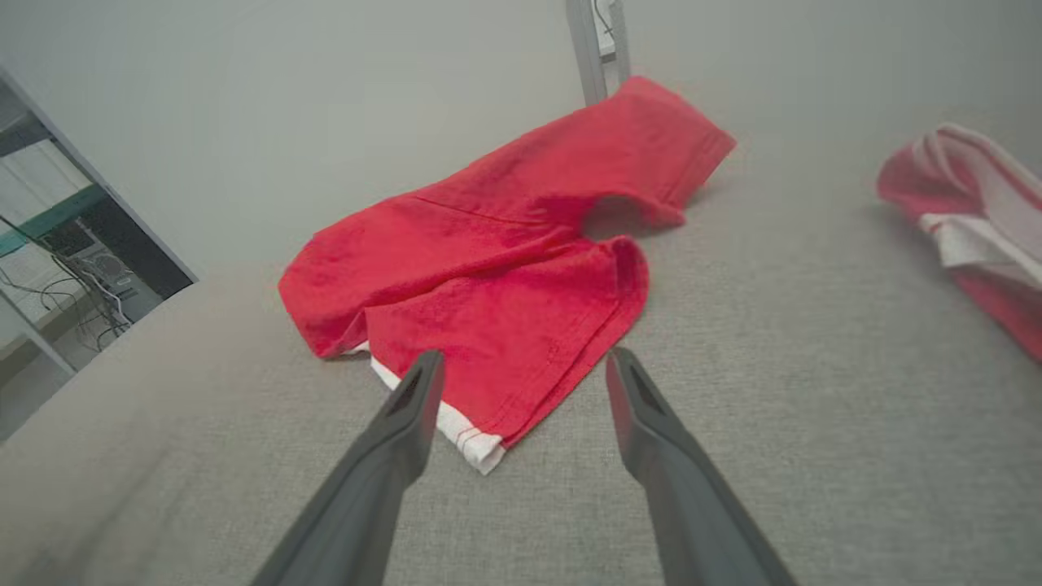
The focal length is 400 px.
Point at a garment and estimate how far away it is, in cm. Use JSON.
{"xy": [461, 271], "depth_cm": 26.7}
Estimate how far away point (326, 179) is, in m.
0.736
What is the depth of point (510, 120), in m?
0.629
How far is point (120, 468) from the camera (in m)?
0.272
